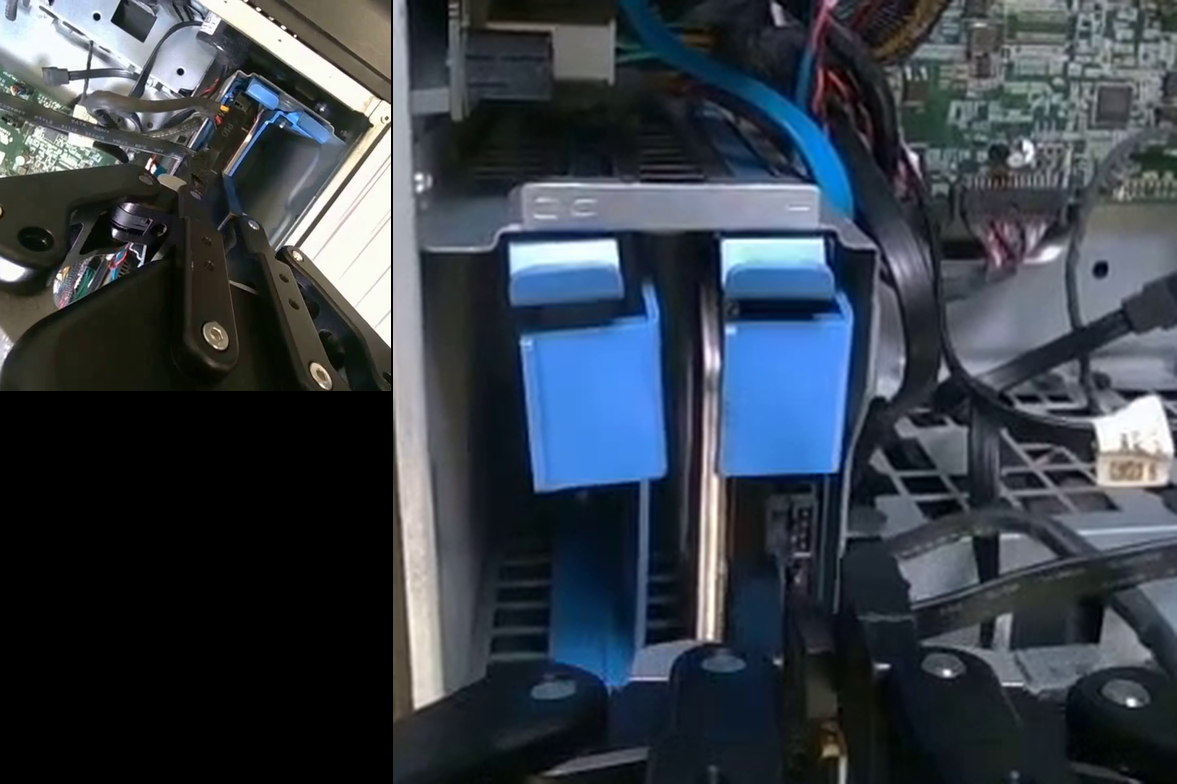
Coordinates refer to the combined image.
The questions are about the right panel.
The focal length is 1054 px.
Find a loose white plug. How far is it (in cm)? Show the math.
Location: (1130, 444)
Edges: (1096, 444), (1173, 440)
Apparent size = sqrt((1173 - 1096)^2 + (444 - 440)^2) = 77 px
True size: about 1.3 cm
Distance from the camera = focal length * true size / apparent size = 1054 * 1.3 / 77 = 17.8 cm
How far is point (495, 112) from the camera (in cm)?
20.9
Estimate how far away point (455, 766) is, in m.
0.10
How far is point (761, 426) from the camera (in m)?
0.17
